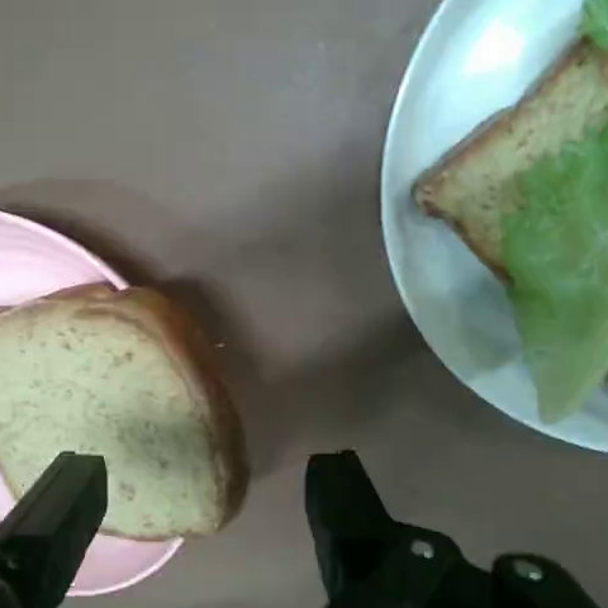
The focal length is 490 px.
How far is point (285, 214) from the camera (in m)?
0.193
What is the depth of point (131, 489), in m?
0.201
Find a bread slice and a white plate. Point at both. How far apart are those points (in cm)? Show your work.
Bread slice: pixel (89, 367), depth ≈ 18.9 cm
White plate: pixel (483, 51), depth ≈ 15.4 cm
Gap in the image plane ≈ 17.1 cm
Depth gap = 18.9 − 15.4 = 3.5 cm
Straight-line distance = √(gap in the image plane² + depth gap²) = √(17.1² + 3.5²) = 17.5 cm
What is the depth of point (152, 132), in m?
0.196
